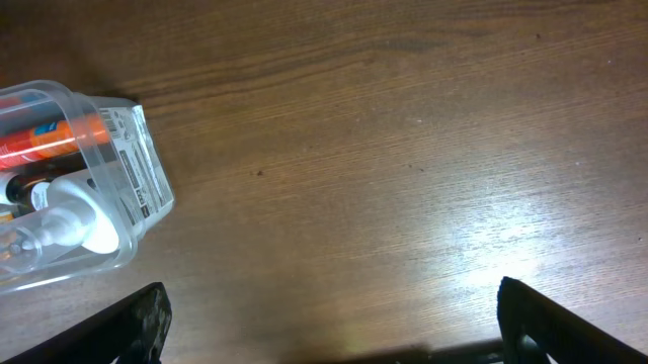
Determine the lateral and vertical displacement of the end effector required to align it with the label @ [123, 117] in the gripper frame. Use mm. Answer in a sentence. You'd go 161 mm to the left and 8 mm up.
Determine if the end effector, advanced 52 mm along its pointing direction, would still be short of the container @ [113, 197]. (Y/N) Y
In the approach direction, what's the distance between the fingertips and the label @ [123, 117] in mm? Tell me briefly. 188 mm ahead.
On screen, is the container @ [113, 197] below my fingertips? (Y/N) N.
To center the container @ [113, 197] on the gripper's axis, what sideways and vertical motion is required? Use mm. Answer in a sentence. In the gripper's own frame, pointing the fingers straight at the container @ [113, 197] calls for a shift of 141 mm to the left and 31 mm down.
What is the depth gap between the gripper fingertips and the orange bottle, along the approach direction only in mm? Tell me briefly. 172 mm forward.
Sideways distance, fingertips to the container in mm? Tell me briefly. 141 mm to the left, roughly.
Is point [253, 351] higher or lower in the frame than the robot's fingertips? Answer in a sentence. In the frame, point [253, 351] appears lower than the robot's fingertips.
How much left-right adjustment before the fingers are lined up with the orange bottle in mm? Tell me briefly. 217 mm to the left, approximately.
